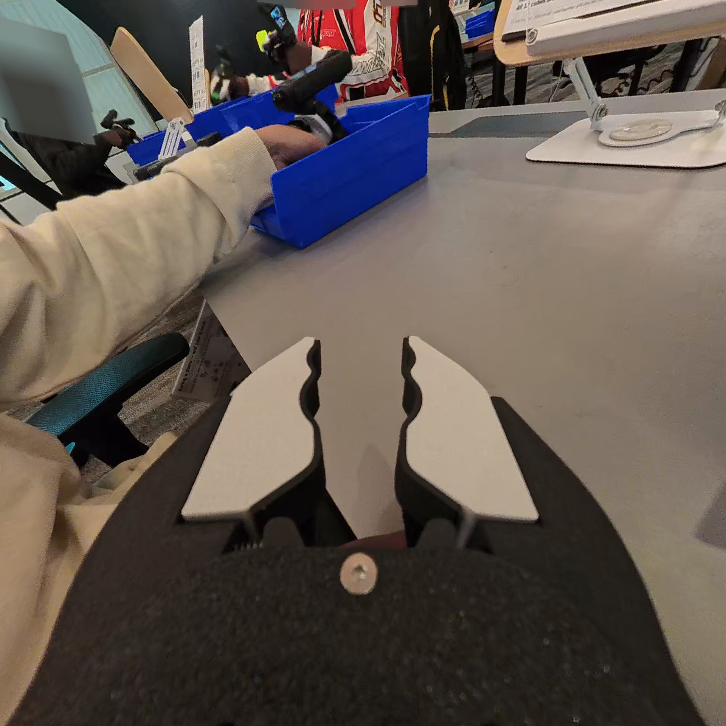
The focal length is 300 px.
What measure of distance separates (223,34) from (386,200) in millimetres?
3883

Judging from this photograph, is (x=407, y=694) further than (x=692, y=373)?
No

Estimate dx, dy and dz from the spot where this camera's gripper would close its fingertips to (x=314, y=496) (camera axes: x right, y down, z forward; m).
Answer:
(-0.011, 0.042, -0.070)

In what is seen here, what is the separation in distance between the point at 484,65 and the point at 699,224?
4.368 m

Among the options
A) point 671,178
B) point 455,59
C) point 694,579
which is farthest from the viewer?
point 455,59

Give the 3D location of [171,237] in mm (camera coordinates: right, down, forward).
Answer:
(-228, -149, 362)

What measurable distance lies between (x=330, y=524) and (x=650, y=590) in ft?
0.506

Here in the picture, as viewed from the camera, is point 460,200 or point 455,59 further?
point 455,59

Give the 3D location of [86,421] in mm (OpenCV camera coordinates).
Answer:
(-344, 72, 379)

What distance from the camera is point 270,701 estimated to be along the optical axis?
3.8 cm

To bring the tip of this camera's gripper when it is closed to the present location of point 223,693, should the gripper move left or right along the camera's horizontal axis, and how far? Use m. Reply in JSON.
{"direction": "left", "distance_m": 0.017}

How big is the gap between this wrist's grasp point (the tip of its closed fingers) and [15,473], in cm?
28.1

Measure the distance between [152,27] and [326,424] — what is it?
13.717 ft

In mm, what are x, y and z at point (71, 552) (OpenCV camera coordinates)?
(-211, 137, 221)

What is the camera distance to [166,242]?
0.361 metres

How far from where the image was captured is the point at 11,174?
1.599 meters

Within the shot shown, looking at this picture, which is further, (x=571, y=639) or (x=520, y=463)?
(x=520, y=463)

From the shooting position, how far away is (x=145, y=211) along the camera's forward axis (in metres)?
0.345

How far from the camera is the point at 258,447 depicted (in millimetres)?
75

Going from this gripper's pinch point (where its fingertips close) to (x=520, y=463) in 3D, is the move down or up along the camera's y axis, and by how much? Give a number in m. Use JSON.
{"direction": "down", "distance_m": 0.034}

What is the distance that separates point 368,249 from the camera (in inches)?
15.45

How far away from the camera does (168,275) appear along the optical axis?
0.372 meters

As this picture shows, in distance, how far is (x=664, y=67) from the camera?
2000mm

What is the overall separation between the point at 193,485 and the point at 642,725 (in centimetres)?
7.8

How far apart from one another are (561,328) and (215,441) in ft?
0.797

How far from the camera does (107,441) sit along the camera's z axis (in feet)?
1.401

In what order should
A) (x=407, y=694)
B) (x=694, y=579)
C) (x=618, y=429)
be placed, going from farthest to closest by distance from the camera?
(x=618, y=429) > (x=694, y=579) > (x=407, y=694)
